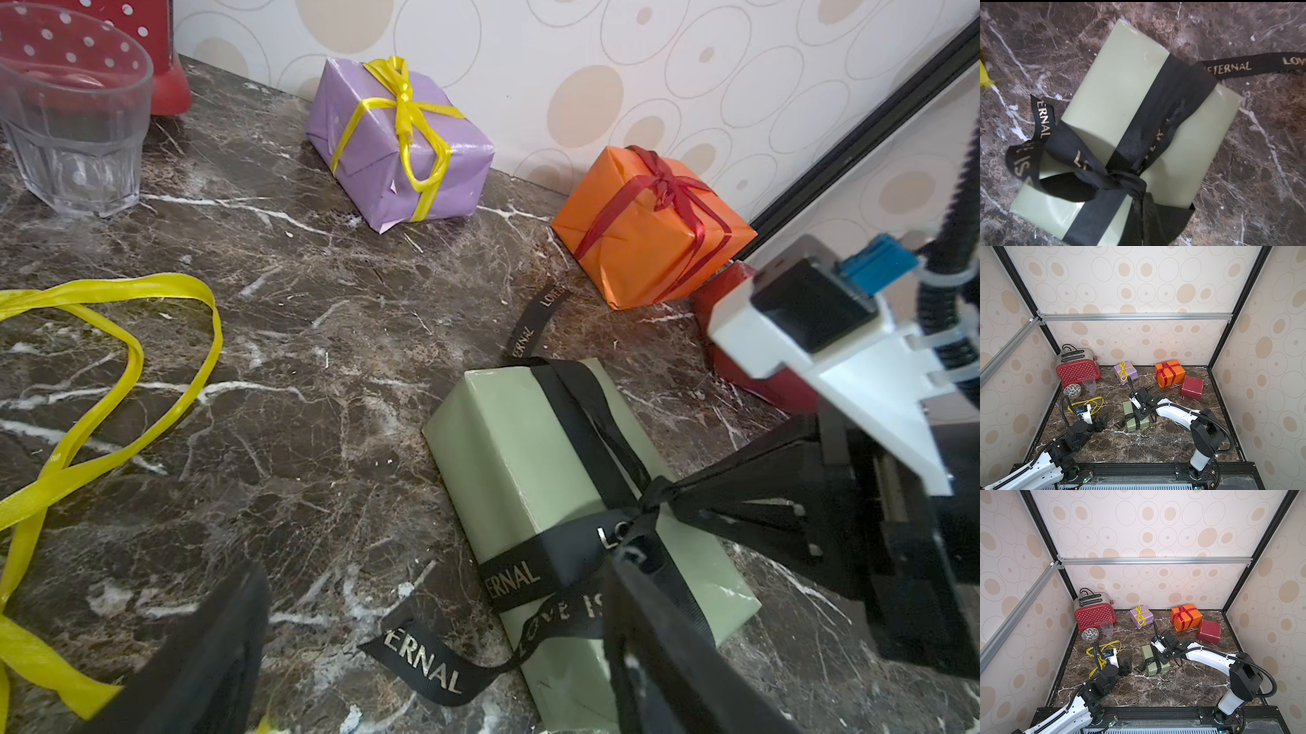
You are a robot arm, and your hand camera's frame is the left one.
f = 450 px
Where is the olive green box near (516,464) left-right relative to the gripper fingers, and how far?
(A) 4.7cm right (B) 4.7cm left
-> (A) 4.7cm right
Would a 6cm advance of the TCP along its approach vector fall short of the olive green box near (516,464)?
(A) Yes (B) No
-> (A) Yes
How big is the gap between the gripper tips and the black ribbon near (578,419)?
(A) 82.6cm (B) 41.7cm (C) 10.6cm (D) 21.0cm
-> (D) 21.0cm
